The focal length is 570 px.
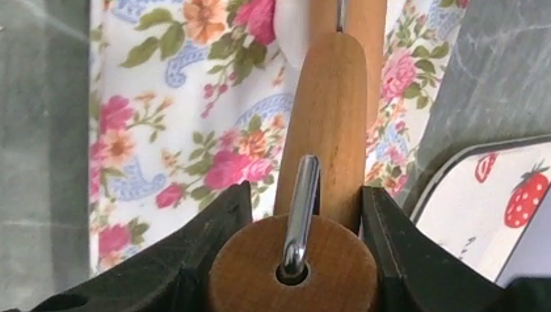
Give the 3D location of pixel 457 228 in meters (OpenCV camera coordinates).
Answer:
(0.170, 0.068, 0.522)

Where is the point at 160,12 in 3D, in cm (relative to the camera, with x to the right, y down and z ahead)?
(-4.2, -5.4, 21.4)

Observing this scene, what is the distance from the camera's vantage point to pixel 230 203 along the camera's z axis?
5.18 inches

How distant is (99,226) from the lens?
0.822 feet

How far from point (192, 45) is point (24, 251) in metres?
0.107

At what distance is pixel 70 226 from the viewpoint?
0.810 feet

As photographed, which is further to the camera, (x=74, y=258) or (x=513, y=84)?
(x=513, y=84)

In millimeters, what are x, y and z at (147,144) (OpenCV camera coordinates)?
(-53, -5, 245)

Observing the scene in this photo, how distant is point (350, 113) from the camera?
0.167 metres

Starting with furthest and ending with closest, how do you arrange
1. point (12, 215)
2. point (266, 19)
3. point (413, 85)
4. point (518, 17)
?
point (518, 17) > point (413, 85) > point (266, 19) > point (12, 215)

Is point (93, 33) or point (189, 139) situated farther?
point (189, 139)

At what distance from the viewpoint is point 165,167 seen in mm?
258

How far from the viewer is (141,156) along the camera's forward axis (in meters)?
0.246

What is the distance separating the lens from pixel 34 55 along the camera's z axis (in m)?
0.198

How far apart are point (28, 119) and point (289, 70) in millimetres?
117

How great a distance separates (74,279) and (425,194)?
0.812ft

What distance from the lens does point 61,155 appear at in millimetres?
225

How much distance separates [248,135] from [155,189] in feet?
0.167

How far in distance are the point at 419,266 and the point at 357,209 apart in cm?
5.5

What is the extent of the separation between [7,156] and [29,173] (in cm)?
1.2

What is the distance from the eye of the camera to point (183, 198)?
10.84 inches

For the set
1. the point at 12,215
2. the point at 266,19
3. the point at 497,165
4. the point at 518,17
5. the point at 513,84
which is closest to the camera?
the point at 12,215
